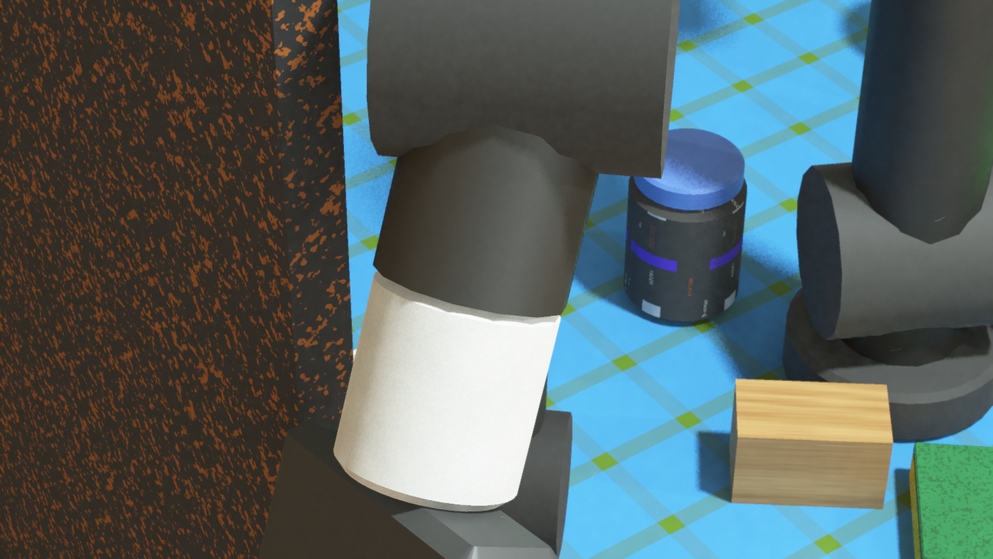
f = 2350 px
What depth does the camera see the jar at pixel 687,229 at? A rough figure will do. About 1.3 meters.
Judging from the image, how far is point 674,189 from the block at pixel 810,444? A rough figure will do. About 0.2 meters.
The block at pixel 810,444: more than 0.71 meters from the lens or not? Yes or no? Yes.
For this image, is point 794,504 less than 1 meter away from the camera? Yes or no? No.
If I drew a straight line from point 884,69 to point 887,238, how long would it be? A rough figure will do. About 0.1 meters.
